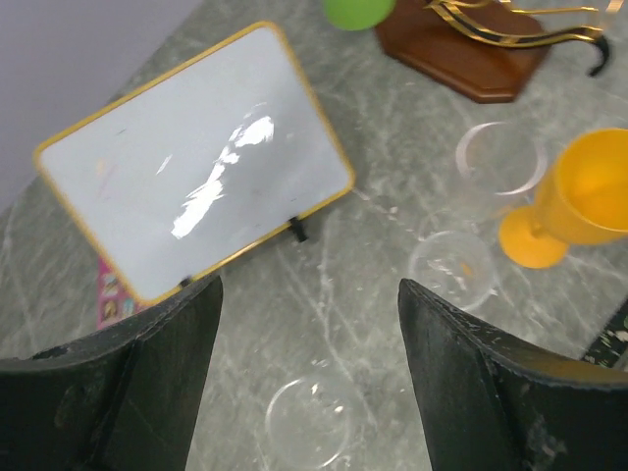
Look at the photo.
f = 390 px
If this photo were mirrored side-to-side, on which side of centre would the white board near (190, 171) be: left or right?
Right.
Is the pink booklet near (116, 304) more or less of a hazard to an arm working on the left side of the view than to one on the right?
More.
